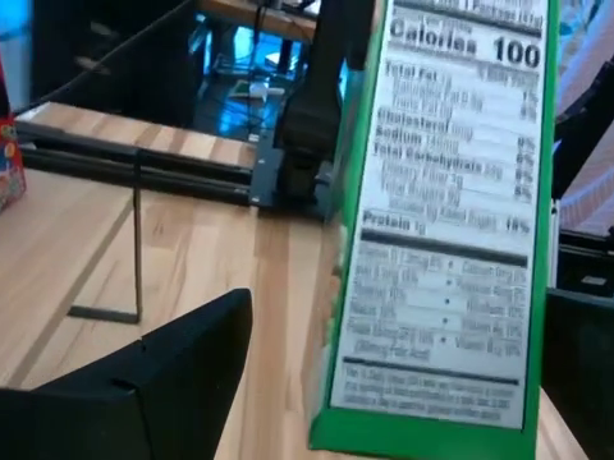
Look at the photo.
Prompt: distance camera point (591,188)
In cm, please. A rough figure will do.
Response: 256 centimeters or so.

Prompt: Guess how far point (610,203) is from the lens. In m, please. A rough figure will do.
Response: I'd estimate 2.54 meters.

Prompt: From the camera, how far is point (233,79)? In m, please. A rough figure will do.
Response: Its depth is about 3.07 meters.

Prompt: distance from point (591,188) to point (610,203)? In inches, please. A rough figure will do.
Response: It comes to 6 inches.

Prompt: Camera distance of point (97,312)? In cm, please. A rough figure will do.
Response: I'd say 40 centimeters.

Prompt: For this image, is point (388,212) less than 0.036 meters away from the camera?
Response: No

